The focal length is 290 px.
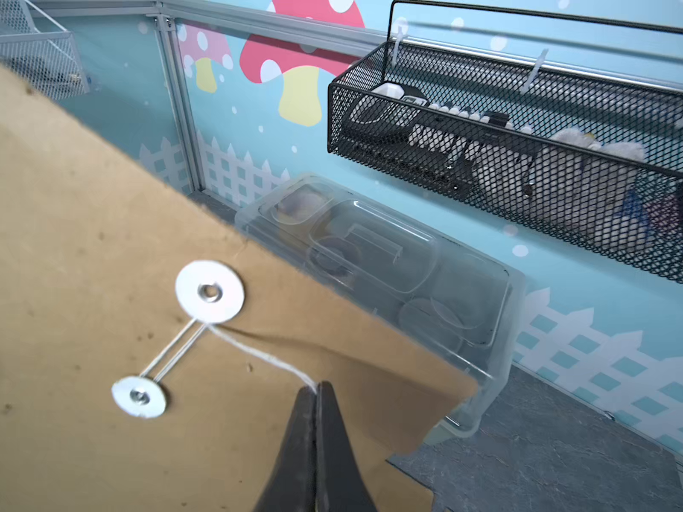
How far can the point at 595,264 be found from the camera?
0.456 m

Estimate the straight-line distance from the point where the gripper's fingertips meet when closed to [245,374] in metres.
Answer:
0.035

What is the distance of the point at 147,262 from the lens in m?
0.094

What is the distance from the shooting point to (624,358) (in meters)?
0.506

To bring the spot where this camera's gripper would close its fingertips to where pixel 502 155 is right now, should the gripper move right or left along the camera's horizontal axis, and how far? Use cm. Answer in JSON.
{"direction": "right", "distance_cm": 15.4}

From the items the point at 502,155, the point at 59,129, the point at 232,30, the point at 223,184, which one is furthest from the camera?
the point at 223,184

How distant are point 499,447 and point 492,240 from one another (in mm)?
302

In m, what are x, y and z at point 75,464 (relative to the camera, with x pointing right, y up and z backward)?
(-0.137, -0.100, -0.136)

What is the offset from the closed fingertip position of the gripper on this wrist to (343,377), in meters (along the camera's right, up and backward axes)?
(0.009, 0.006, -0.013)

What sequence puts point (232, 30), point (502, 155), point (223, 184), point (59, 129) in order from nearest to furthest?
point (59, 129) → point (502, 155) → point (232, 30) → point (223, 184)

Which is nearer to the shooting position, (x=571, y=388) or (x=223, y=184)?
(x=571, y=388)

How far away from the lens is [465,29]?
1.250ft

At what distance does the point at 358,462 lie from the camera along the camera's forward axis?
12.2 cm

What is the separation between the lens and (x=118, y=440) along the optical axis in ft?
0.426

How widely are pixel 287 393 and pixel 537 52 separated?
17.83 inches

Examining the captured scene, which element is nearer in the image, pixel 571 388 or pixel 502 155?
pixel 502 155

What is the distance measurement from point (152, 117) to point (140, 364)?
0.753 meters

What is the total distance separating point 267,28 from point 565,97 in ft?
1.450

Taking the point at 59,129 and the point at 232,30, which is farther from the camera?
the point at 232,30

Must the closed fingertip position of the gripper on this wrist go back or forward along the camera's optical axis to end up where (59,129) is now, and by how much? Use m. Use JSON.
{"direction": "back", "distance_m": 0.017}

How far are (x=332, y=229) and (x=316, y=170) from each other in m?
0.223

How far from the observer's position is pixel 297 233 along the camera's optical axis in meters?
0.419

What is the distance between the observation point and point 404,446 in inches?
4.62

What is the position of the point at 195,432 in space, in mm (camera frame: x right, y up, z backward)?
(-67, -74, -126)

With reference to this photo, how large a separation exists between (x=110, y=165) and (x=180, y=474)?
13.8 centimetres

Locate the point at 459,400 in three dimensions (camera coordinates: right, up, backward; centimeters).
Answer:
(4.2, -4.8, -10.9)

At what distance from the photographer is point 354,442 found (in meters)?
0.118
